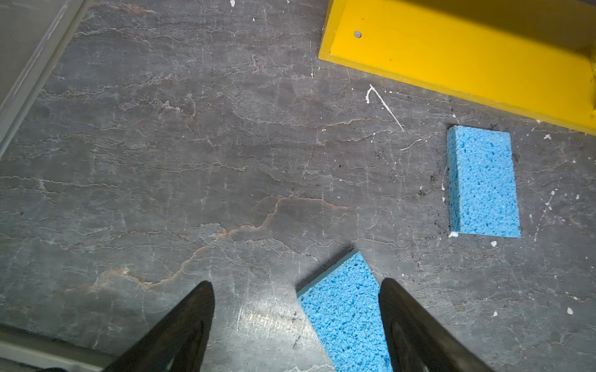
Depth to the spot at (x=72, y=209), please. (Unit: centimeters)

20.5 centimeters

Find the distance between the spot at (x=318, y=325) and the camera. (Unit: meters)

0.199 meters

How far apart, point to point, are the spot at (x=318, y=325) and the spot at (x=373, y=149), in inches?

7.4 inches

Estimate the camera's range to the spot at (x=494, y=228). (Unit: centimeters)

23.8 centimeters

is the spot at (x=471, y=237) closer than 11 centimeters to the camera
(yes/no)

No

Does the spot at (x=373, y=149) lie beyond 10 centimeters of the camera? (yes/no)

Yes

